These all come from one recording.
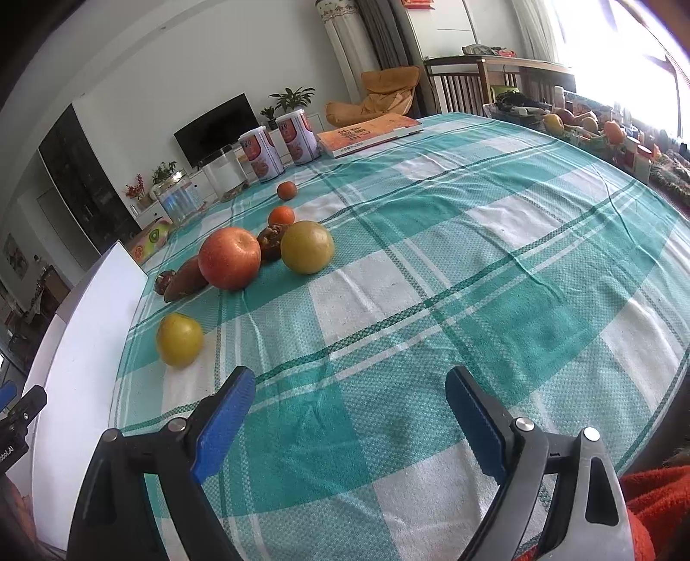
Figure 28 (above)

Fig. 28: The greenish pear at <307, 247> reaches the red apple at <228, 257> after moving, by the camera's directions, 7.7cm to the left, 0.5cm down and 0.9cm forward.
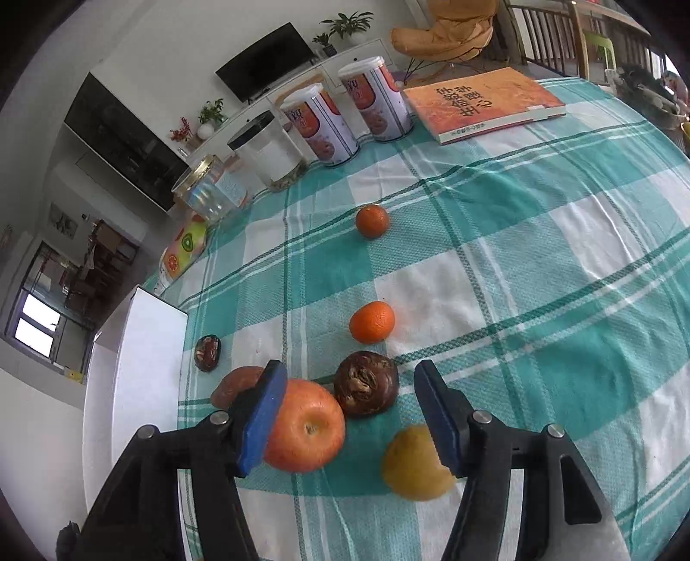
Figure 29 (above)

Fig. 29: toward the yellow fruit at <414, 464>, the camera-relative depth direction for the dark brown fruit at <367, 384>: closer
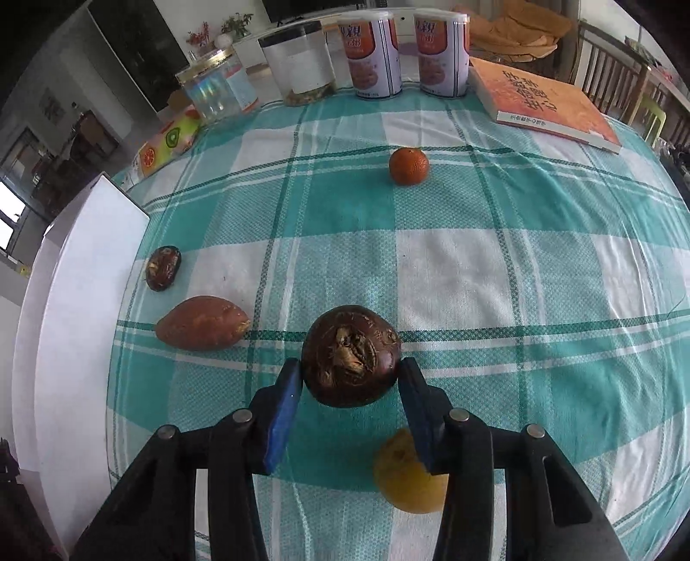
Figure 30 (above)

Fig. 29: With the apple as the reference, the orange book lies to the right in the picture.
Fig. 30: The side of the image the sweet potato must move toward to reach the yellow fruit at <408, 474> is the right.
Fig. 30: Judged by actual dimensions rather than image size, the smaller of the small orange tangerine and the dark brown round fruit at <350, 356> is the small orange tangerine.
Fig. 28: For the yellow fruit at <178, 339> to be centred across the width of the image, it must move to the right.
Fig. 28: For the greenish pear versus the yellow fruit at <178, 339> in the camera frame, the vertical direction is up.
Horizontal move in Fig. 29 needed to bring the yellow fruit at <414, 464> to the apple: left.
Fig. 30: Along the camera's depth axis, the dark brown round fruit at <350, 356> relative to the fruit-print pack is closer.
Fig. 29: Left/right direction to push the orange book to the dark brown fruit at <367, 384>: left.
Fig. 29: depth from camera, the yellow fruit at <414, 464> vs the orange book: closer
